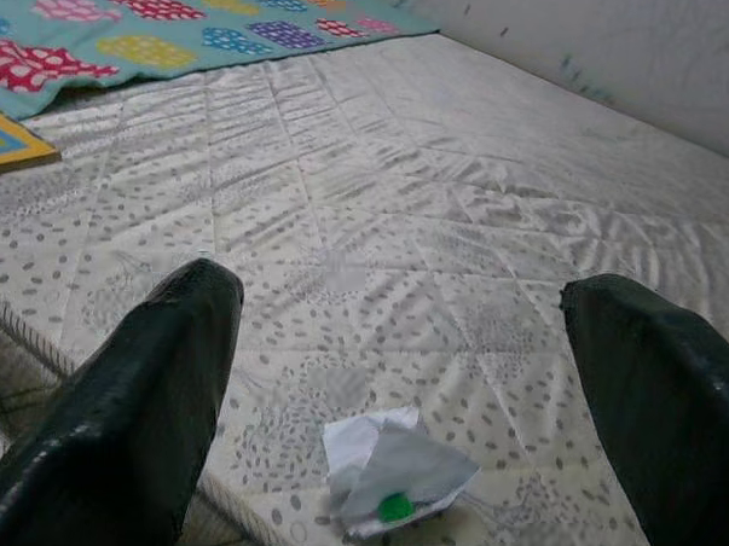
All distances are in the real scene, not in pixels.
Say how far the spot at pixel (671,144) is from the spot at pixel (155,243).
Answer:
The vector from the spot at pixel (671,144) to the spot at pixel (155,243) has a length of 115.3 centimeters.
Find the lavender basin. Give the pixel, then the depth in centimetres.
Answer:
I'd need a view that shows the lavender basin, and this one doesn't.
